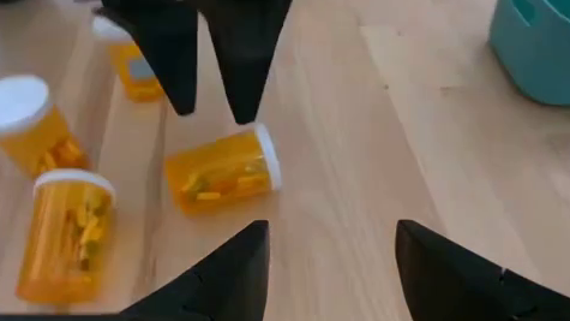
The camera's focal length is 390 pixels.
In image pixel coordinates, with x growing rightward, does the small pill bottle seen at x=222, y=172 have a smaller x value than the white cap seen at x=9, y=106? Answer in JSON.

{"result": "no"}

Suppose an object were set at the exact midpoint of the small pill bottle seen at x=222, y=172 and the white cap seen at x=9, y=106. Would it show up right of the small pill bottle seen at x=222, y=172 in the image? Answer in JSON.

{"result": "no"}

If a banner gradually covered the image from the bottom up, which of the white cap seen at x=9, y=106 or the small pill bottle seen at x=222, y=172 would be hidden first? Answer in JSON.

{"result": "the small pill bottle"}

